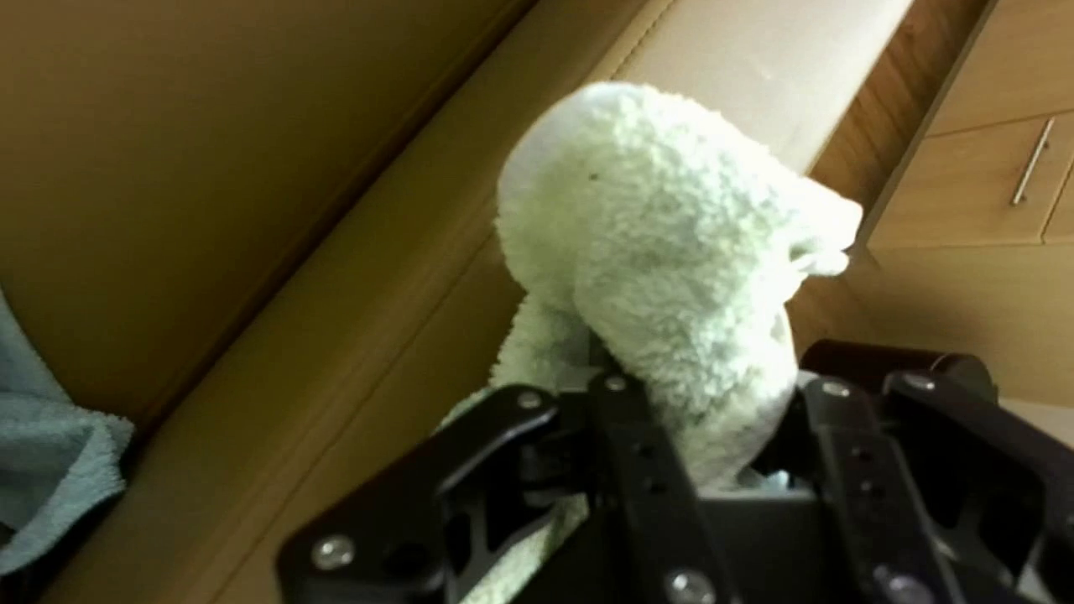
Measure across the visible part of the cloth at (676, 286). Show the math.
True size ≈ 7.4 cm
Endpoints: (498, 196), (792, 345)
Apparent size = √((792 − 498)² + (345 − 196)²) = 330 px
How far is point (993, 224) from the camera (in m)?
1.082
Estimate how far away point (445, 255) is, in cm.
18.2
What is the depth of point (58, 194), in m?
0.324
